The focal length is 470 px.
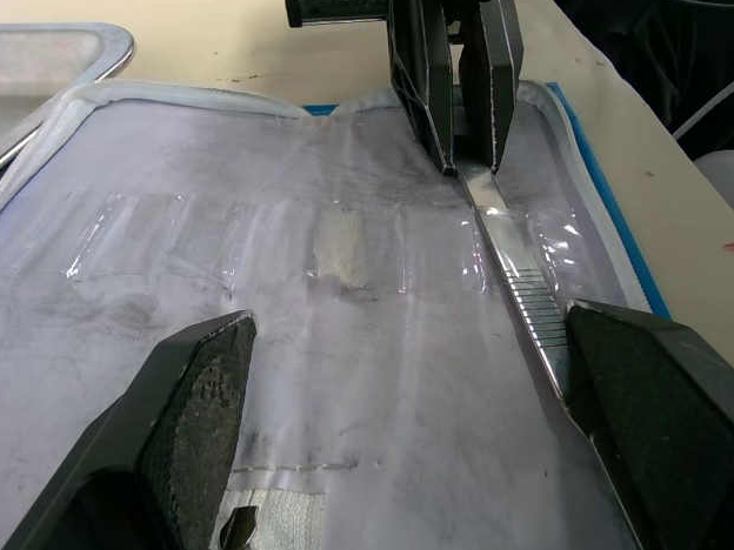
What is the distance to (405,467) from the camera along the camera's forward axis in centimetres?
8.4

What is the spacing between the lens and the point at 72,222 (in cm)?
13.1

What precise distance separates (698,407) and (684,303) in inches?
2.31

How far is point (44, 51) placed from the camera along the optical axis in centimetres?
22.1

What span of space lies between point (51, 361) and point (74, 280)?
0.025 metres

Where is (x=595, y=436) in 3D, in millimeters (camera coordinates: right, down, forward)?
(43, 30, 85)

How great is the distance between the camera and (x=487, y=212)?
0.127 m

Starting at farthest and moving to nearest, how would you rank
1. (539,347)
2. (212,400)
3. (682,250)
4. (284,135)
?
(284,135) > (682,250) > (539,347) > (212,400)

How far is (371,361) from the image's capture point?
99 mm

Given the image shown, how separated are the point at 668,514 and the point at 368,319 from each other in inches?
2.54

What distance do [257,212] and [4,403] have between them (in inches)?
2.91

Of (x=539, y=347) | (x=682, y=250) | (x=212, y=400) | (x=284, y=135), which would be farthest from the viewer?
(x=284, y=135)

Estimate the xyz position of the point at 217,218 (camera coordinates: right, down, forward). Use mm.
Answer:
(-43, -17, 133)

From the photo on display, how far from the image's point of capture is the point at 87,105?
17.2 centimetres

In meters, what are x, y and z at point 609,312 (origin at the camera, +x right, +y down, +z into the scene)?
(0.045, 0.007, 0.084)

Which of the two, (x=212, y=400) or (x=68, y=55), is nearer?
(x=212, y=400)

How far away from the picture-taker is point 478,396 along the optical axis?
0.092 m

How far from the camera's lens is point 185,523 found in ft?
0.207

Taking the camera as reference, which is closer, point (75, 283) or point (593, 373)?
point (593, 373)

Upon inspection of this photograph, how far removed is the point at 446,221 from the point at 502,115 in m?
0.037

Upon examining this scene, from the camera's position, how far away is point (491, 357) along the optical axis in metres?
0.097

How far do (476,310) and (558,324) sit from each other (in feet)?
0.059

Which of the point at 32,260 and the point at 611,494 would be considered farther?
the point at 32,260
